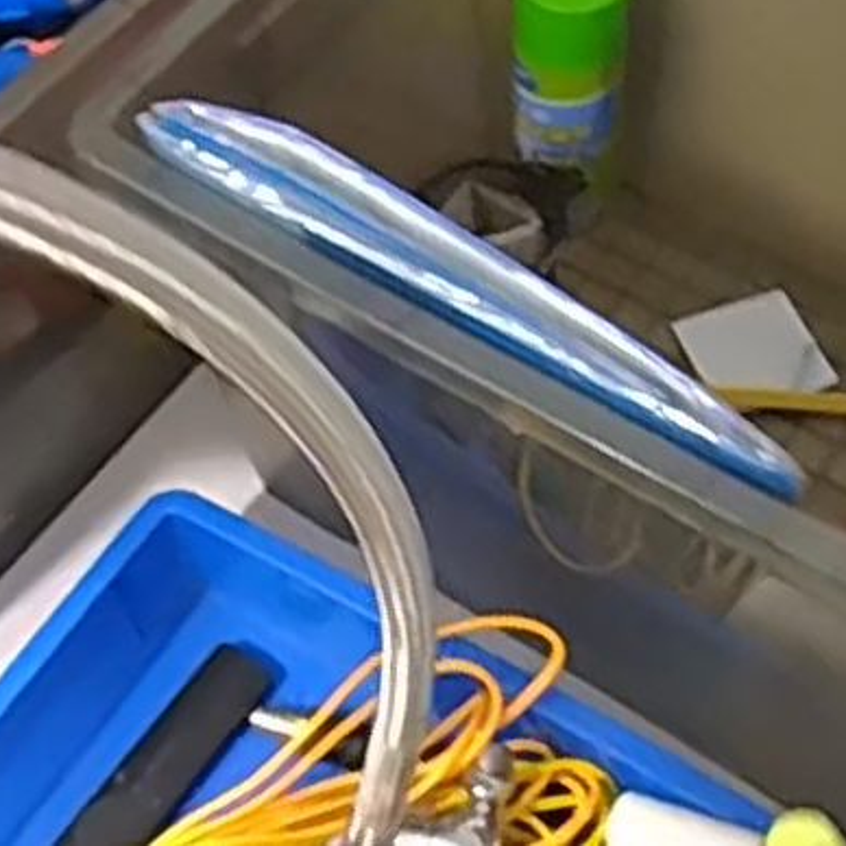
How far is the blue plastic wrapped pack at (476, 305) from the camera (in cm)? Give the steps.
Endpoints: (152, 102), (805, 480)
True span ≈ 27.9 cm
Span in pixels = √((805 - 152)² + (480 - 102)²) = 755 px
Focal length ≈ 1470 px
Depth = focal length × true span / span in pixels = 1470 × 27.9 / 755 = 54.3 cm
